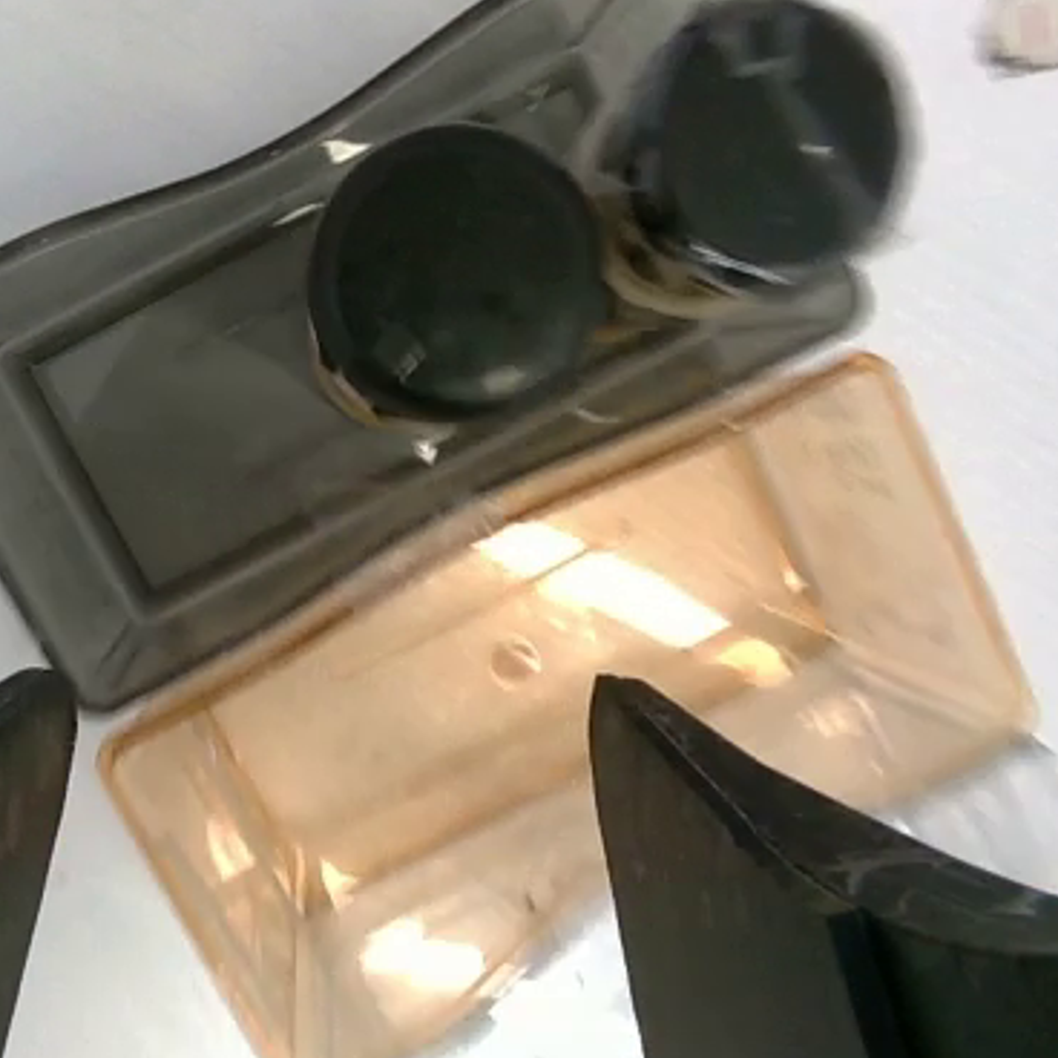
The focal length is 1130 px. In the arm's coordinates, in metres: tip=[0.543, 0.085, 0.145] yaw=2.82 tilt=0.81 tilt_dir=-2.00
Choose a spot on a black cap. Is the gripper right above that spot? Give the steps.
Black cap: pixel (455, 294)
Going straight down, the gripper lands at: (303, 635)
Gap right in the image ≈ 0.018 m
Gap up in the image ≈ 0.053 m
Image right, in the arm's axes = (cos(yaw), sin(yaw)) = (cos(2.82), sin(2.82)) = (-0.949, 0.316)
Image up, in the arm's axes = (-sin(yaw), cos(yaw)) = (-0.316, -0.949)
Move = gap right × image right + gap up × image up = 0.018 × (-0.949, 0.316) + 0.053 × (-0.316, -0.949) = (-0.034, -0.045) m
New position = tip + move = (0.543, 0.085) + (-0.034, -0.045) = (0.509, 0.040) m
Distance to move = √((-0.034)² + (-0.045)²) = 0.056 m
Lined up (within 0.02 m)? 0.056 ≥ 0.02, so no
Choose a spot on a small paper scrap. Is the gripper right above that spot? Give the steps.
Small paper scrap: pixel (1042, 27)
Going straight down, the gripper lands at: (303, 635)
Gap right in the image ≈ 0.176 m
Gap up in the image ≈ 0.134 m
Image right, in the arm's axes = (cos(yaw), sin(yaw)) = (cos(2.82), sin(2.82)) = (-0.949, 0.316)
Image up, in the arm's axes = (-sin(yaw), cos(yaw)) = (-0.316, -0.949)
Move = gap right × image right + gap up × image up = 0.176 × (-0.949, 0.316) + 0.134 × (-0.316, -0.949) = (-0.209, -0.072) m
New position = tip + move = (0.543, 0.085) + (-0.209, -0.072) = (0.334, 0.013) m
Distance to move = √((-0.209)² + (-0.072)²) = 0.221 m
Lined up (within 0.02 m)? 0.221 ≥ 0.02, so no
